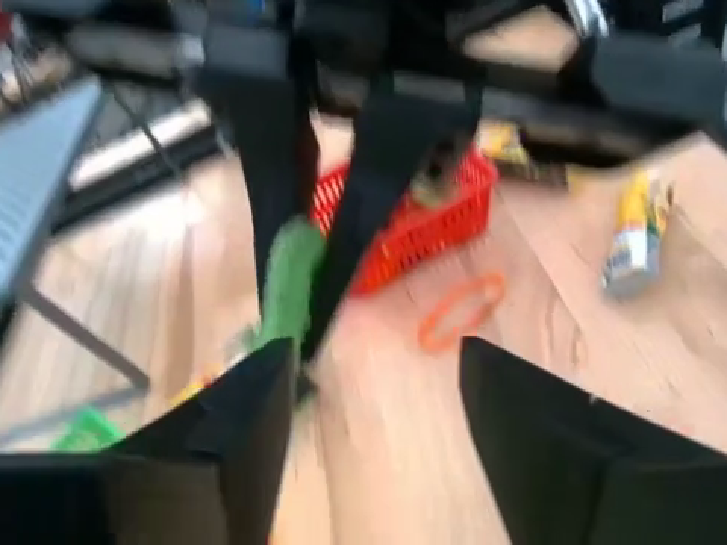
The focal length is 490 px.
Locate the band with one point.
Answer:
(288, 285)

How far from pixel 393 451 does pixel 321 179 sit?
0.830ft

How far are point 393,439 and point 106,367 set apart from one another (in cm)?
30.6

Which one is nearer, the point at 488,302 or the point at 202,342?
the point at 488,302

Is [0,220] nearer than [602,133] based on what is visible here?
No

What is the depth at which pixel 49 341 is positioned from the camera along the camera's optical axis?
1.716ft

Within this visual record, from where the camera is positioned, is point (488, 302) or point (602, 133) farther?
point (488, 302)

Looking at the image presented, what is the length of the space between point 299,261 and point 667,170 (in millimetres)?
350

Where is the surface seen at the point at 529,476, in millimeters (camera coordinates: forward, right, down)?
(78, 26, 32)

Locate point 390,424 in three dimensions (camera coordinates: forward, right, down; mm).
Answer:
(325, 17, 101)

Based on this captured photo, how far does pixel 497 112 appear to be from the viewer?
0.137 meters

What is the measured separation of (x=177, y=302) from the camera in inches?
19.05

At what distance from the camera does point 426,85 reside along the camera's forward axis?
0.441ft

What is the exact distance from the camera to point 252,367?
0.285 ft

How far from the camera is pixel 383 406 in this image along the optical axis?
0.334m

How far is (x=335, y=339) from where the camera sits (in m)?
0.385

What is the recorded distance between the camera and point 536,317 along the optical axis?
13.26 inches

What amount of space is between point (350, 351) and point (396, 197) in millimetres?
255
